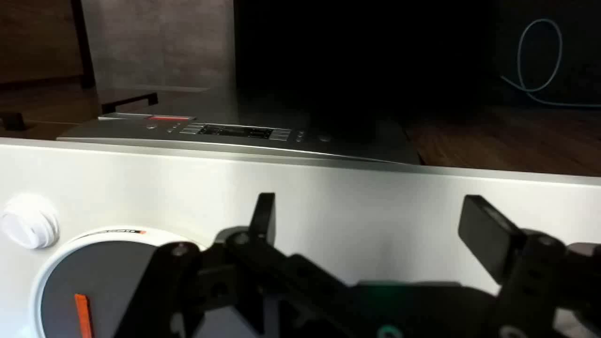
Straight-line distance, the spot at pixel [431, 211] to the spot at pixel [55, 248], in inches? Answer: Around 24.0 in.
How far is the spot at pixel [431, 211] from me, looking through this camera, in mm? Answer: Roughly 468 mm.
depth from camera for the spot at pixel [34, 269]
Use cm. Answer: Maybe 60.6 cm.
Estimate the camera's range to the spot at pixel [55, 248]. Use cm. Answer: About 58.3 cm from the camera.
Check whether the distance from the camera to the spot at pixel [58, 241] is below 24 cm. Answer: no
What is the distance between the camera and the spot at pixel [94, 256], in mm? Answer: 558 mm or so.
